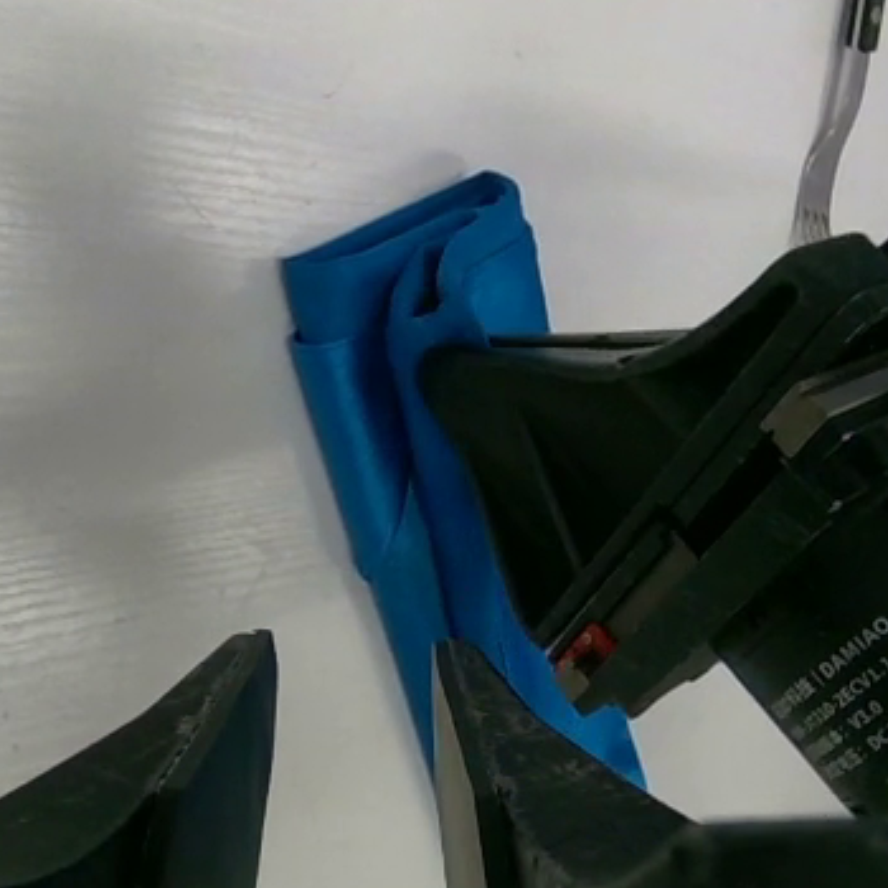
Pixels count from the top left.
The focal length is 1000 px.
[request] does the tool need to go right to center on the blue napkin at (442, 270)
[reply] yes
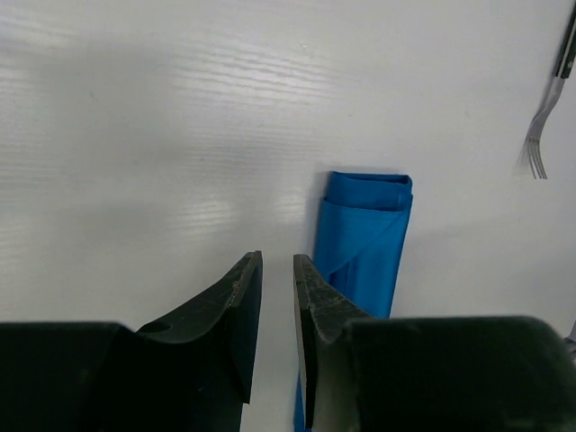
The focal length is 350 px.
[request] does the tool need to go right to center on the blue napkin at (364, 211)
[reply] yes
